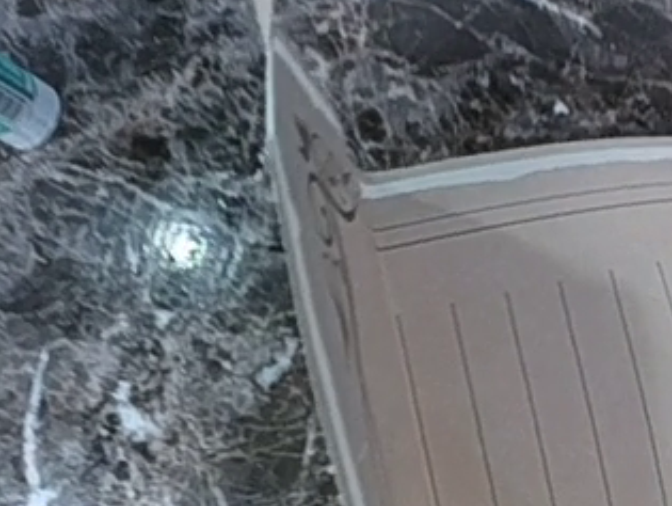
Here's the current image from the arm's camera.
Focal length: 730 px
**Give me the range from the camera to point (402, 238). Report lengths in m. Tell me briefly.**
Relative to the camera, point (402, 238) sits at a depth of 0.189m.

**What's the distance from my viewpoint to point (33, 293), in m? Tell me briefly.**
Measured from the camera, point (33, 293) is 0.220m away.

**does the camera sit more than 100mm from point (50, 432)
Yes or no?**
yes

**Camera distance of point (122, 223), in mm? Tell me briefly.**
The range from the camera to point (122, 223) is 216mm.

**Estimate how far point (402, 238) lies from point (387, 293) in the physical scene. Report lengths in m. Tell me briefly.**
The 3D distance between point (387, 293) and point (402, 238) comes to 0.015m.

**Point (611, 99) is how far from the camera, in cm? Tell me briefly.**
The depth of point (611, 99) is 18.7cm.

